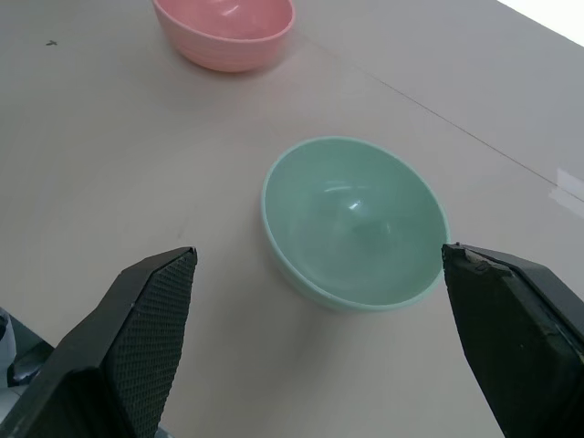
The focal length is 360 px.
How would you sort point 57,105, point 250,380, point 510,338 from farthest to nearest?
1. point 57,105
2. point 250,380
3. point 510,338

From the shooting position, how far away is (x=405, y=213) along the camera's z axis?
0.27 m

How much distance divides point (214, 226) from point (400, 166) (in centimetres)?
14.3

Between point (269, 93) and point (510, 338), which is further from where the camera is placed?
point (269, 93)

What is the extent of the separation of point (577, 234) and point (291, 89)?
0.32 metres

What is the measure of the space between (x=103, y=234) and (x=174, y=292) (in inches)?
7.31

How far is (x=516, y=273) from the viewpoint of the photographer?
0.239 ft

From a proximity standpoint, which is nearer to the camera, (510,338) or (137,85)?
(510,338)

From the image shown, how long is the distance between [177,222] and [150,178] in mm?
44

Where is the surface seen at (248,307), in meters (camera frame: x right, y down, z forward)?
(-0.025, 0.059, 0.236)

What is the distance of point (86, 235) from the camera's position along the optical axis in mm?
241

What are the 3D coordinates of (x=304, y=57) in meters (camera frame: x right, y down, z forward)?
(0.019, -0.178, 0.397)

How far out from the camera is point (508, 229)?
0.33 meters

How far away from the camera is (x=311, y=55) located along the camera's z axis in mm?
403

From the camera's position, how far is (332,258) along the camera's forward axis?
0.26 m

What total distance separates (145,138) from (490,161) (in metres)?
0.34

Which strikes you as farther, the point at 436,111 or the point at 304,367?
the point at 436,111

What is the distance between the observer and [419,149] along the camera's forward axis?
0.36m

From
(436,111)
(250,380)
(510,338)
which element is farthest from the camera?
(436,111)

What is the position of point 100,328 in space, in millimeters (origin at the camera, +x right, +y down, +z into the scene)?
(-32, 19, 62)

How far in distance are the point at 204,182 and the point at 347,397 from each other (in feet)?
0.60

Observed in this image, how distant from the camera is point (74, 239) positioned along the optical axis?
0.24 meters

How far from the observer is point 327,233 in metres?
0.27
